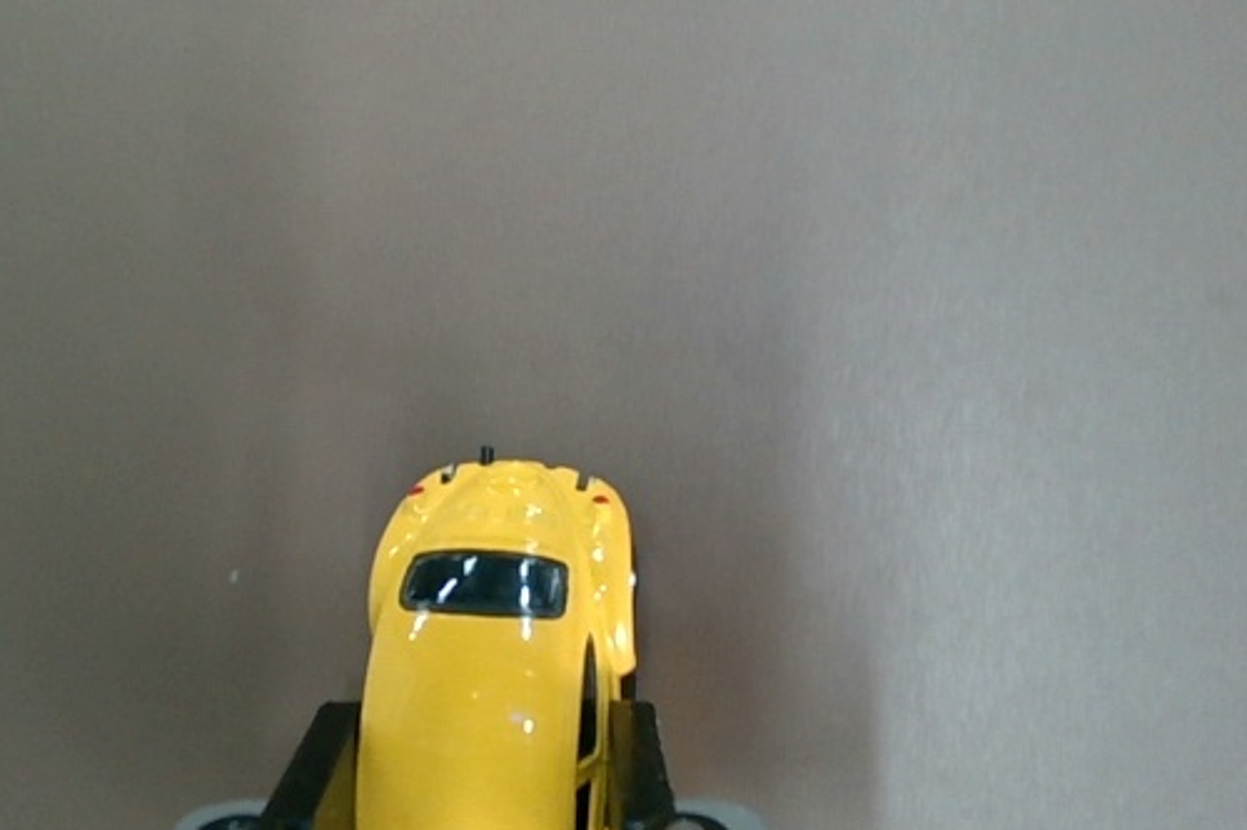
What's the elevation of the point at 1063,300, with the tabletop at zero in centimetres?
Measured up from the tabletop, the point at 1063,300 is at 0.0 centimeters.
